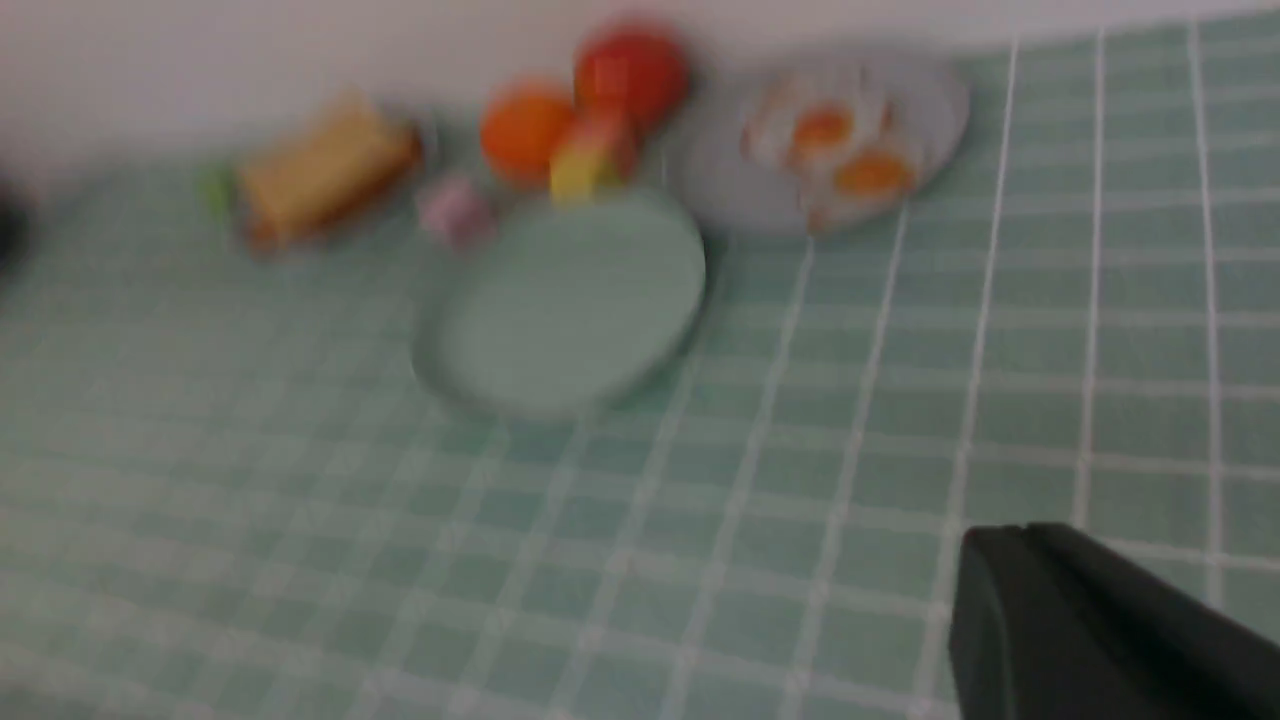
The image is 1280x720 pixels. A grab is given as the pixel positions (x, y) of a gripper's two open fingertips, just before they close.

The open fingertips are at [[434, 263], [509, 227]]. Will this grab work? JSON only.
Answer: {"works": false, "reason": "misses"}

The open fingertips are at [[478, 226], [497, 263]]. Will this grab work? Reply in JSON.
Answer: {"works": false, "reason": "finger_hits_object"}

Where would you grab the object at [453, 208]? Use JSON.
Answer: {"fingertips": [[427, 243], [498, 205]]}

